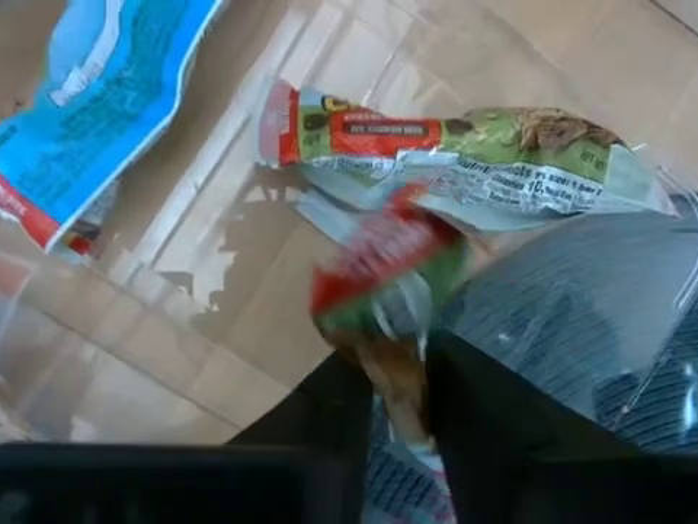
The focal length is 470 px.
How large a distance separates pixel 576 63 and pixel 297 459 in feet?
0.618

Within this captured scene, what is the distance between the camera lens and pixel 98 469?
0.111 ft

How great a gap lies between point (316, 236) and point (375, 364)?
81mm

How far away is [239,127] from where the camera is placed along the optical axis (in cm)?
15.4

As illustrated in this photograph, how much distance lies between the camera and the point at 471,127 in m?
0.139

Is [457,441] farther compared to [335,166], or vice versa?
[335,166]

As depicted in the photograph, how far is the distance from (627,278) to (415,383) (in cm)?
13.4

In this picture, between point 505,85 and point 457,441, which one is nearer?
point 457,441

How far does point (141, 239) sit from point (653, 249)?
0.616 feet

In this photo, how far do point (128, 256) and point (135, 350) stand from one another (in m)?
0.030

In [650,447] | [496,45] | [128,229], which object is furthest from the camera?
[650,447]

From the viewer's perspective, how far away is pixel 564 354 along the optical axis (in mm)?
179

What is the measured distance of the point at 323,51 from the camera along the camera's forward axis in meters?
0.158

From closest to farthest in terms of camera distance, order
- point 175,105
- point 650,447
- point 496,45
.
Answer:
1. point 175,105
2. point 496,45
3. point 650,447

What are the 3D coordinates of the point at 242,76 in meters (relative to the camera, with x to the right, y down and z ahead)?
(-0.035, -0.061, 0.153)

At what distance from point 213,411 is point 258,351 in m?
0.025

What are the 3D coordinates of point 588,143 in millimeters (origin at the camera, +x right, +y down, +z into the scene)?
(75, -37, 148)

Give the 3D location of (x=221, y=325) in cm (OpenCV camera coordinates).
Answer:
(-4.2, 2.1, 15.6)

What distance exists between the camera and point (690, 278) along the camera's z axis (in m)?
0.187

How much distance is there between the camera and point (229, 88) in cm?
15.2

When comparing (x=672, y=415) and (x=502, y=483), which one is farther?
(x=672, y=415)

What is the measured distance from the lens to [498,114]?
14.3 cm

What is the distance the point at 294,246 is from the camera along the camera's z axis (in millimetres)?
159
